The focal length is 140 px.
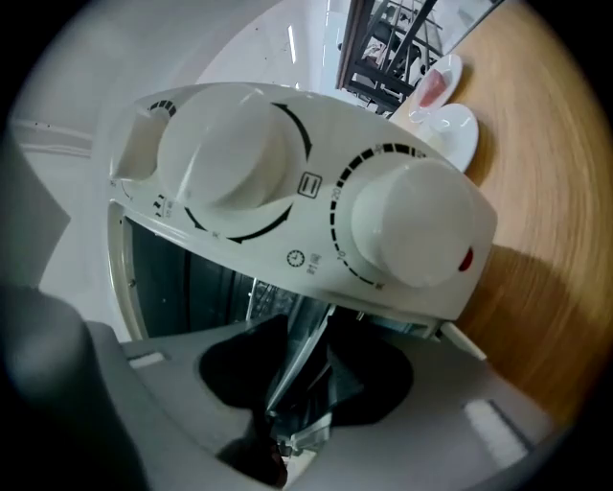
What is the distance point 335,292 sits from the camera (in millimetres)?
54

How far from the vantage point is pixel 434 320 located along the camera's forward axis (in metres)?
0.06

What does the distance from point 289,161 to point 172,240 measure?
3.01 inches

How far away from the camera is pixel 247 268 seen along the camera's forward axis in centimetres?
6.4

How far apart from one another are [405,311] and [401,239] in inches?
1.71

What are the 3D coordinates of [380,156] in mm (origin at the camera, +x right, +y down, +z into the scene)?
(25, -31, 42)

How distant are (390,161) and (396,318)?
0.260 feet

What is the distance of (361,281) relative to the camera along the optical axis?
5.1 cm

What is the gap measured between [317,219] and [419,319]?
7.6 cm

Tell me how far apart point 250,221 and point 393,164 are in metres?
0.05

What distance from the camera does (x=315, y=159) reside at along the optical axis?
0.133ft

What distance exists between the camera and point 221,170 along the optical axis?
3.2 cm

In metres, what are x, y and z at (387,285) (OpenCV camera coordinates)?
(0.032, 0.016, 0.053)

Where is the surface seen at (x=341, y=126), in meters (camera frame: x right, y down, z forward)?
(0.011, -0.039, 0.039)

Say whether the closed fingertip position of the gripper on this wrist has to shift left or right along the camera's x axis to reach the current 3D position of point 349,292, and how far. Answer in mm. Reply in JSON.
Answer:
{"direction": "right", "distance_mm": 23}

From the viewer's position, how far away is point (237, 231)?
0.05m

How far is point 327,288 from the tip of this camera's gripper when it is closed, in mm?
67

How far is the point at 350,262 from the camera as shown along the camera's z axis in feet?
0.16

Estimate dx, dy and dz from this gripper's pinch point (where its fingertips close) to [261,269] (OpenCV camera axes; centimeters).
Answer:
(-1.2, -4.3, -5.0)

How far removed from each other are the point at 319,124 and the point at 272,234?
0.04 metres

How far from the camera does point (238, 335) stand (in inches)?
2.41
